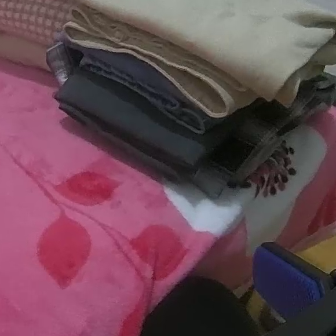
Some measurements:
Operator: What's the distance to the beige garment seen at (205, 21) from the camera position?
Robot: ~33.0 centimetres
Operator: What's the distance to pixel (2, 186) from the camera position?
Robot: ~32.8 centimetres
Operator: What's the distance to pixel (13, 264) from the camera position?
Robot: ~27.2 centimetres
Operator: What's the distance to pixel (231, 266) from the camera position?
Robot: ~38.4 centimetres
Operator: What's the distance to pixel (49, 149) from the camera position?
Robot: ~37.6 centimetres
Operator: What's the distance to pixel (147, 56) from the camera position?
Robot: ~34.1 centimetres
